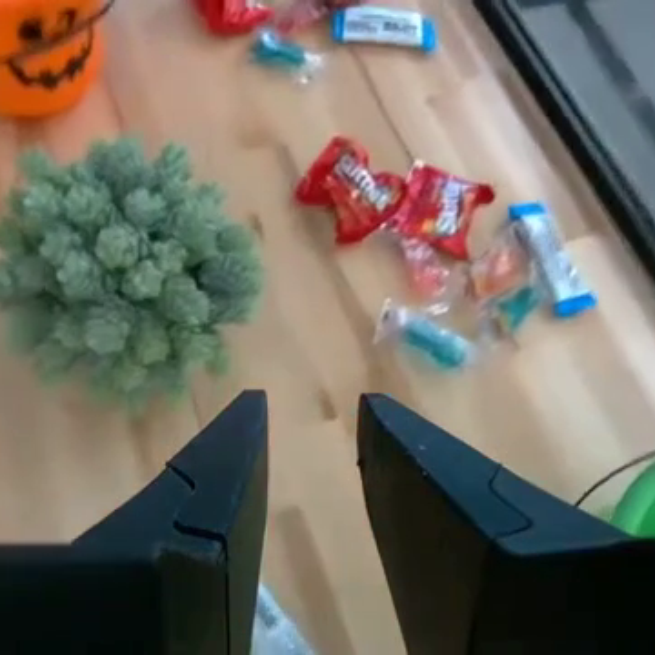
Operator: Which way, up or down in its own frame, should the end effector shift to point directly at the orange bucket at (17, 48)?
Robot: up
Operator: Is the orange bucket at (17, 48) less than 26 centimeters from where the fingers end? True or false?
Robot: false
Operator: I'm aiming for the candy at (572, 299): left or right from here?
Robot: right
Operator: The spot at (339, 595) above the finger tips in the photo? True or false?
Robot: false
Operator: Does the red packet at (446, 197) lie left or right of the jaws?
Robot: right
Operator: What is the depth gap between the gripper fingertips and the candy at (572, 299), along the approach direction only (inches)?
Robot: 12.3 inches
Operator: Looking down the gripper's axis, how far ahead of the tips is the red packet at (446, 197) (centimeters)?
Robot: 35.6 centimeters
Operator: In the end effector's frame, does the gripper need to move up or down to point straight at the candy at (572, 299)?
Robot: down
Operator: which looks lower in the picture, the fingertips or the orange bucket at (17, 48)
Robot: the fingertips
